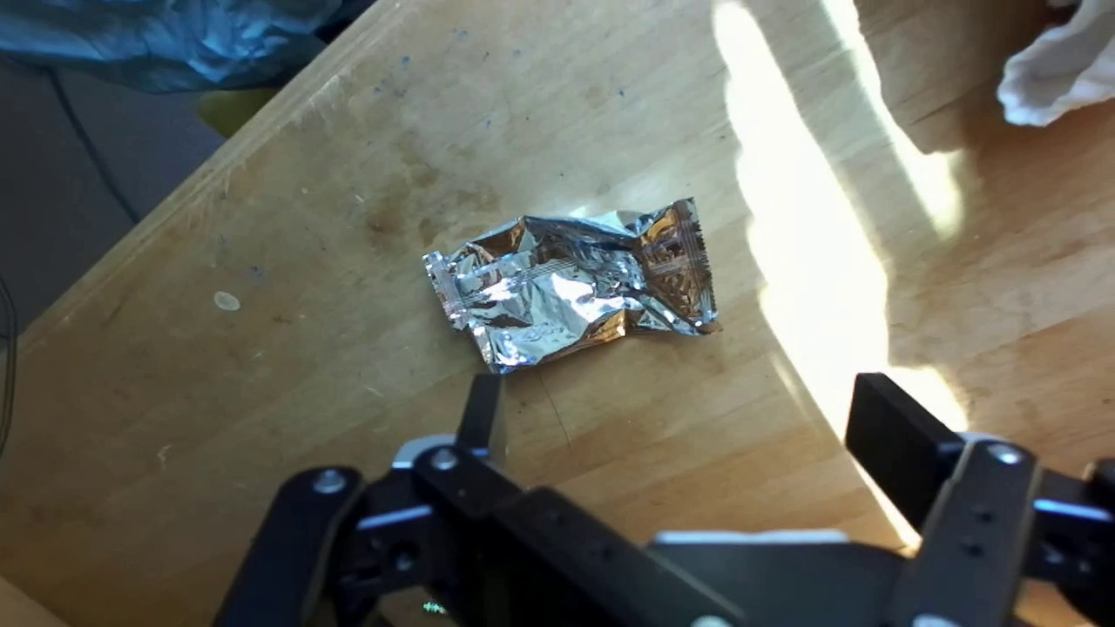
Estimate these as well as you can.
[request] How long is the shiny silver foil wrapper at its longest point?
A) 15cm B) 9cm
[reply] A)
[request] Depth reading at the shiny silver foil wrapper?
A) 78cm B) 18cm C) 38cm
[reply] C)
